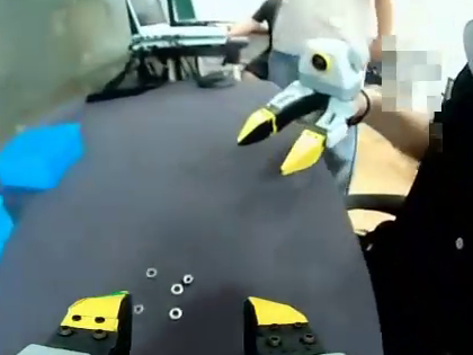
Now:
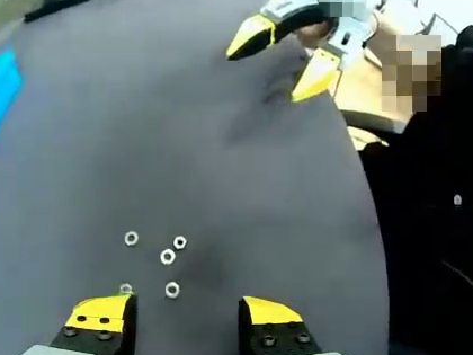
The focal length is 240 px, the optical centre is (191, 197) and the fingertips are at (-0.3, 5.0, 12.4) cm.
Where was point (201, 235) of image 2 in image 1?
[207, 276]
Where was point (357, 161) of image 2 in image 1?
[351, 227]
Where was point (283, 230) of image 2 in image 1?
[277, 279]
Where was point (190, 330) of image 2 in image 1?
[195, 351]
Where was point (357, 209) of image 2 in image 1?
[349, 266]
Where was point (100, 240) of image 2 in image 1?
[125, 271]
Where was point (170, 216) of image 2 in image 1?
[183, 259]
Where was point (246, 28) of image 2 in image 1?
[252, 119]
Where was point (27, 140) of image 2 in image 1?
[81, 193]
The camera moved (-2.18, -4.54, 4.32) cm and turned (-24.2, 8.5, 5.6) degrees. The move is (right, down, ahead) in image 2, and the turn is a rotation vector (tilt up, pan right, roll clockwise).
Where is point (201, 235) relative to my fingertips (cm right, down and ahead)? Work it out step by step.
Match in image 1: (207, 276)
Lens distortion: small
With the camera's turn undone = (207, 276) rotated by (24.2, -8.5, -5.6) degrees = (173, 172)
Parallax in y = 172 − 235 = -63 px
Pixels from centre = 172 − 197 = -25 px
Depth = (focal length × move down − pixels from centre × move ahead) ÷ parallax = (240 × (-4.54) − (-25) × 4.32) ÷ (-63) = (-1089.6 − (-108)) ÷ (-63) = -981.6 ÷ (-63) = 15.6 cm
Right of the camera = (x − centre x) × depth ÷ focal length = (201 − 191) × 15.6 ÷ 240 = 0.7 cm
Down from the camera = (y − centre y) × depth ÷ focal length = (235 − 197) × 15.6 ÷ 240 = 2.5 cm
From the fingertips = (right, down, depth) − fingertips = (0.7, 2.5, 15.6) − (-0.3, 5.0, 12.4) = (1.0, -2.5, 3.2) cm
Is that point where the fingertips would close? no
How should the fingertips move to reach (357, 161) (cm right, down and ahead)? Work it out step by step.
Match in image 1: (351, 227)
Lens distortion: too large to triangulate
Estimated depth ≈ 18.7 cm
Right of the camera ≈ 15.9 cm
Down from the camera ≈ -3.4 cm
From the fingertips = (right, down, depth) − fingertips = (15.9, -3.4, 18.7) − (-0.3, 5.0, 12.4) = (16.2, -8.4, 6.3) cm
Is that point where the fingertips would close? no
